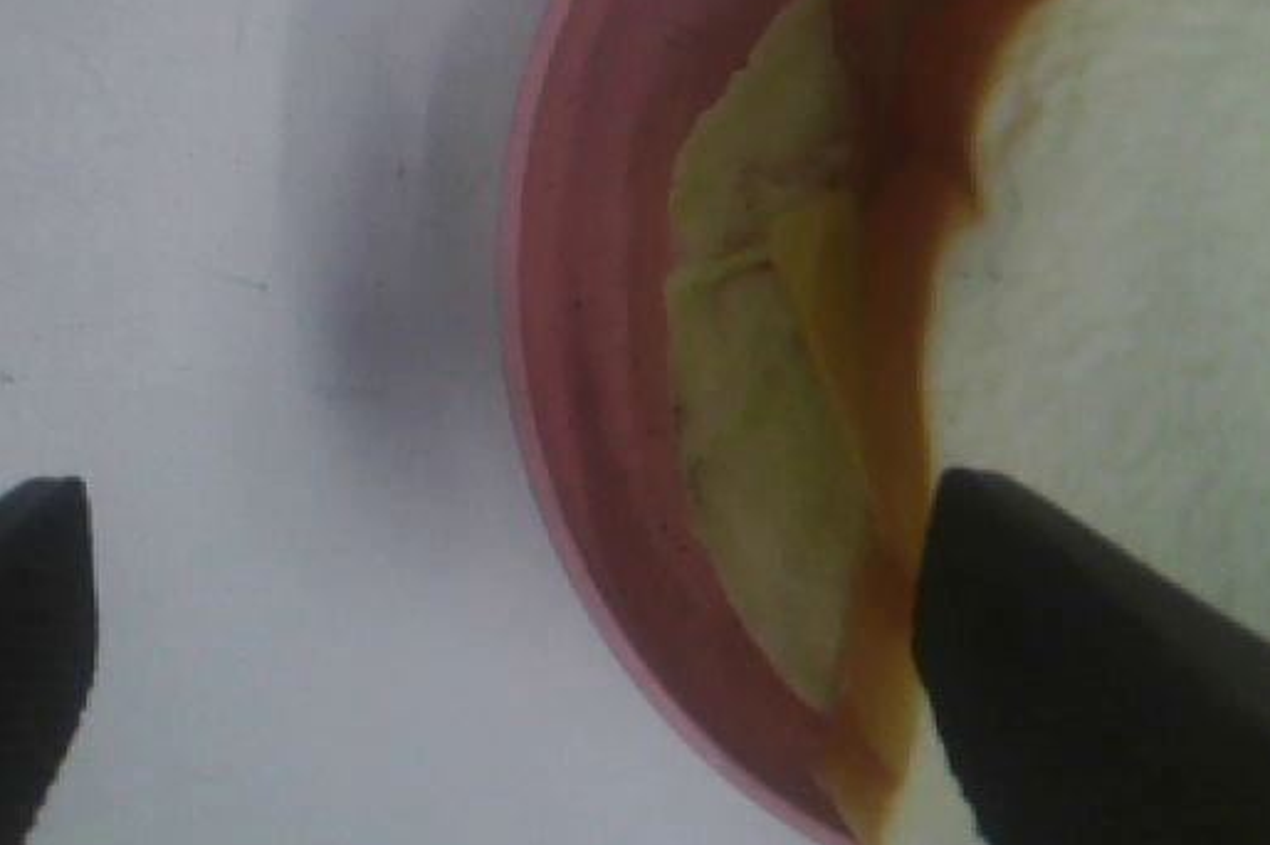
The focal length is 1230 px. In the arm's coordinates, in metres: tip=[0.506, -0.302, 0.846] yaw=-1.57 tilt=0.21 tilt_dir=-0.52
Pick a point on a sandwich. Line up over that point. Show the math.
Sandwich: pixel (1127, 342)
Spot straight below the gripper: (437, 323)
Error right in the image: about 0.096 m
Error up in the image: about 0.007 m
Image right, in the arm's axes = (cos(yaw), sin(yaw)) = (cos(-1.57), sin(-1.57)) = (0.001, -1.000)
Image up, in the arm's axes = (-sin(yaw), cos(yaw)) = (1.000, 0.001)
Move = error right * image right + error up * image up = 0.096 * (0.001, -1.000) + 0.007 * (1.000, 0.001) = (0.007, -0.096) m
Target = tip + move = (0.506, -0.302) + (0.007, -0.096) = (0.513, -0.398) m
Length of the move = sqrt(0.007^2 + (-0.096)^2) = 0.096 m
Lined up to begin with (within 0.02 m)? 0.096 >= 0.02, so no
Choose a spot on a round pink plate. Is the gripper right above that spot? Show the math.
Round pink plate: pixel (584, 144)
Spot straight below the gripper: (437, 323)
Error right in the image: about 0.024 m
Error up in the image: about 0.032 m
Image right, in the arm's axes = (cos(yaw), sin(yaw)) = (cos(-1.57), sin(-1.57)) = (0.001, -1.000)
Image up, in the arm's axes = (-sin(yaw), cos(yaw)) = (1.000, 0.001)
Move = error right * image right + error up * image up = 0.024 * (0.001, -1.000) + 0.032 * (1.000, 0.001) = (0.032, -0.024) m
Target = tip + move = (0.506, -0.302) + (0.032, -0.024) = (0.538, -0.326) m
Length of the move = sqrt(0.032^2 + (-0.024)^2) = 0.040 m
Lined up (within 0.02 m)? 0.040 >= 0.02, so no
